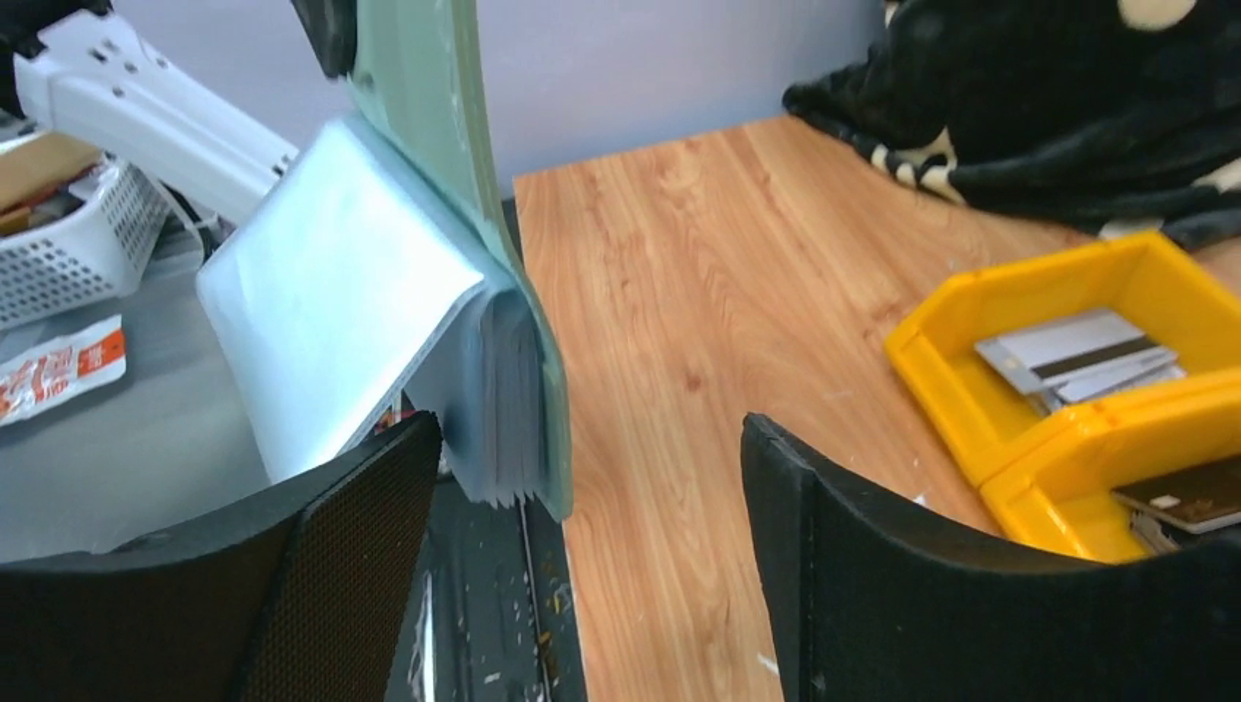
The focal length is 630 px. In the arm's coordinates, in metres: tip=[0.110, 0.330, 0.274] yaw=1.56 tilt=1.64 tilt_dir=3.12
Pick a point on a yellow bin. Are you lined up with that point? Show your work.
Yellow bin: at (1045, 464)
Where the gripper would land if lowered vertically: (589, 429)
Gap right in the image ≈ 0.217 m
Gap up in the image ≈ 0.100 m (measured in the arm's xy plane; from this camera angle, the point appears below the landing spot)
Image right, in the arm's axes = (cos(yaw), sin(yaw)) = (cos(1.56), sin(1.56)) = (0.011, 1.000)
Image up, in the arm's axes = (-sin(yaw), cos(yaw)) = (-1.000, 0.011)
Move = gap right × image right + gap up × image up = 0.217 × (0.011, 1.000) + 0.100 × (-1.000, 0.011) = (-0.098, 0.218) m
Goal = tip + move = (0.110, 0.330) + (-0.098, 0.218) = (0.012, 0.548) m
Length of the move = √((-0.098)² + 0.218²) = 0.239 m
Lined up (within 0.02 m)? 0.239 ≥ 0.02, so no
